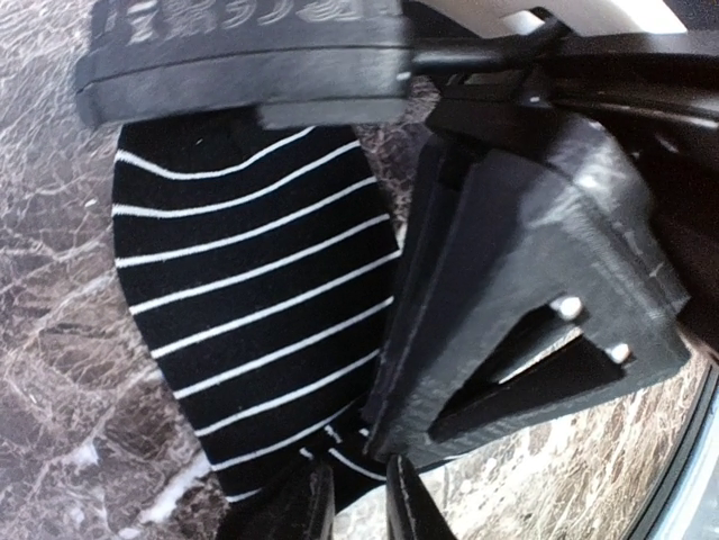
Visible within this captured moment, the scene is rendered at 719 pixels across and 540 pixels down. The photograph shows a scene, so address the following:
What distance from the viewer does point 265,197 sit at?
0.103 meters

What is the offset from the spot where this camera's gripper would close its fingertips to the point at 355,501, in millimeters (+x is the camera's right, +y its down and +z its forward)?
(-1, 14, 7)

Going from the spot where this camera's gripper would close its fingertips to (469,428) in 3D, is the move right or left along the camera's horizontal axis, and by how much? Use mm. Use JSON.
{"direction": "right", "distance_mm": 26}

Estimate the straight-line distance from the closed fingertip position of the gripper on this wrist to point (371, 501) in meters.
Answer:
0.025

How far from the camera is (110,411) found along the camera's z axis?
83 millimetres

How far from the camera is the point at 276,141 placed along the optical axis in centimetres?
10.5

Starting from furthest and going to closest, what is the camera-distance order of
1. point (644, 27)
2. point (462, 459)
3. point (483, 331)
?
point (462, 459) → point (483, 331) → point (644, 27)

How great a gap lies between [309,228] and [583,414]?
5.90 inches

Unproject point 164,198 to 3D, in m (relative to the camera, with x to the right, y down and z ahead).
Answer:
(-0.049, -0.019, 0.093)

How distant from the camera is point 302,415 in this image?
9.7cm

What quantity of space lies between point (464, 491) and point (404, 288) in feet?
0.285

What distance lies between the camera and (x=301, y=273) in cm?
10.4

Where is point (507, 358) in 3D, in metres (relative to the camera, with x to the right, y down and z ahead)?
(0.040, 0.022, 0.091)

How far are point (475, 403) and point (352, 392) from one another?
35mm

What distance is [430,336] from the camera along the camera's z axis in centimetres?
6.9

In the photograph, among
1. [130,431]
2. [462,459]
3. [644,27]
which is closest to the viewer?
[644,27]

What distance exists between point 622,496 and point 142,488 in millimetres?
241

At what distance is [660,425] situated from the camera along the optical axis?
183 mm

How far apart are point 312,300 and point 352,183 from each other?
0.037m

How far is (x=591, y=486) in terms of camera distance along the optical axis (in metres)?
0.148

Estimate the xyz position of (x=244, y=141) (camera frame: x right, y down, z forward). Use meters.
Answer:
(-0.030, -0.037, 0.102)

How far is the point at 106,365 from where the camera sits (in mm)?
84

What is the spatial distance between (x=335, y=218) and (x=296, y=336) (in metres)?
0.035

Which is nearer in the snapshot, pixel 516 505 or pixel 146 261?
pixel 146 261

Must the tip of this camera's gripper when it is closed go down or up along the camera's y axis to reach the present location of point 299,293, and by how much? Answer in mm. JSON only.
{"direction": "up", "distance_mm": 46}

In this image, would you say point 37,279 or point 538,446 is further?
point 538,446

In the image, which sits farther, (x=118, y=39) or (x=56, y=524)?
(x=56, y=524)
